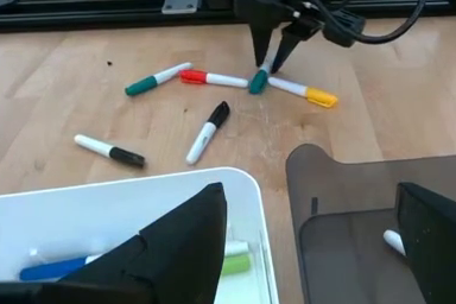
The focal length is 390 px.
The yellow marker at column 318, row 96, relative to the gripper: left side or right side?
right
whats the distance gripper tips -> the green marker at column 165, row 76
15 in
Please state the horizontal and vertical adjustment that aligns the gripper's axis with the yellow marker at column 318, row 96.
right 2 in, down 2 in
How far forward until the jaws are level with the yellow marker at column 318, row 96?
12 in
